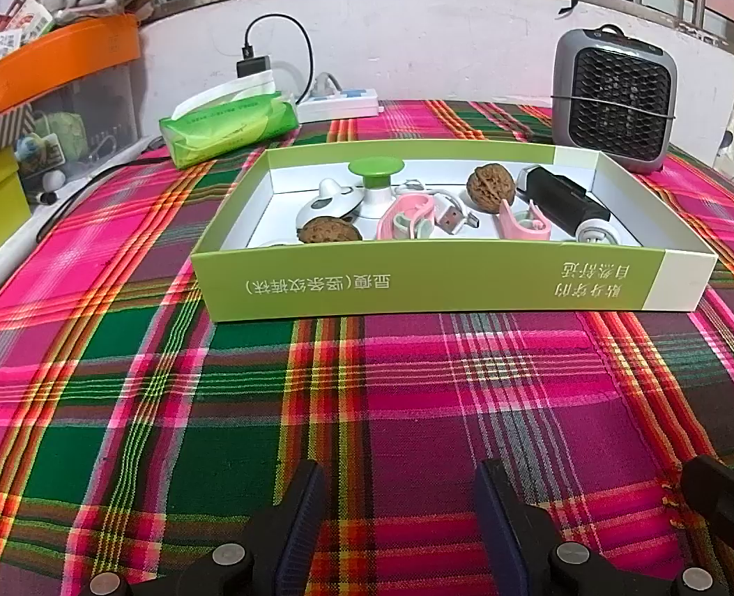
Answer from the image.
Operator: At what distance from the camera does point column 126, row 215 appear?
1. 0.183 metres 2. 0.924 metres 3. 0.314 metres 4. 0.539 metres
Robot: 3
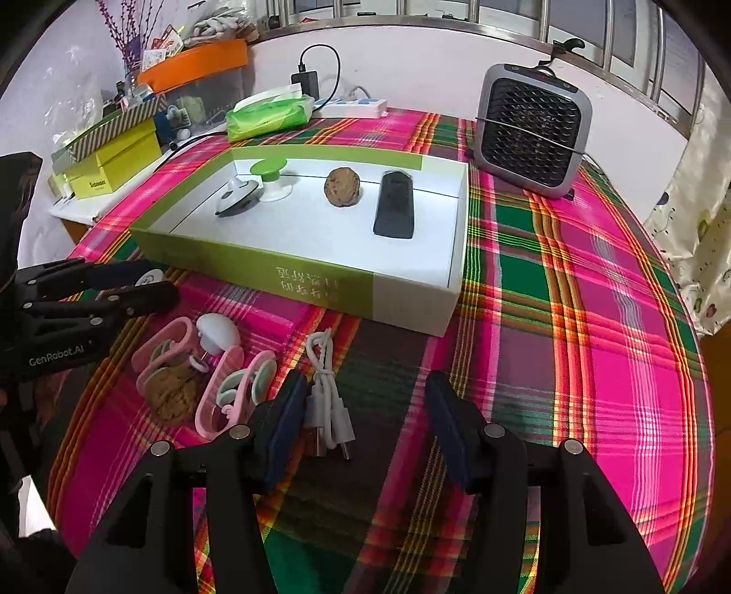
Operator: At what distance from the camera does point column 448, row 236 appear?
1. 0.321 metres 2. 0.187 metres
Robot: 2
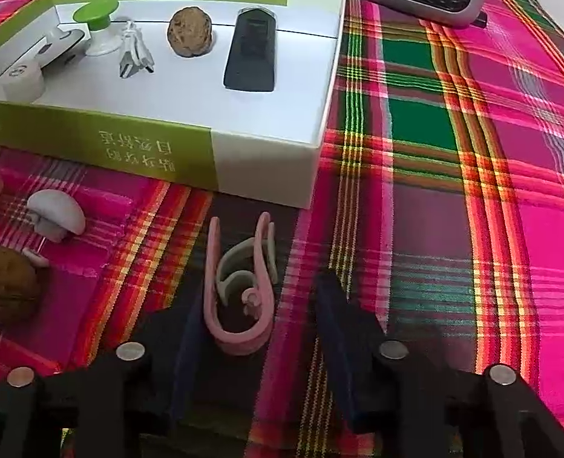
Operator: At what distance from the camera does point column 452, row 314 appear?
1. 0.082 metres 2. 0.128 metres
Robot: 2
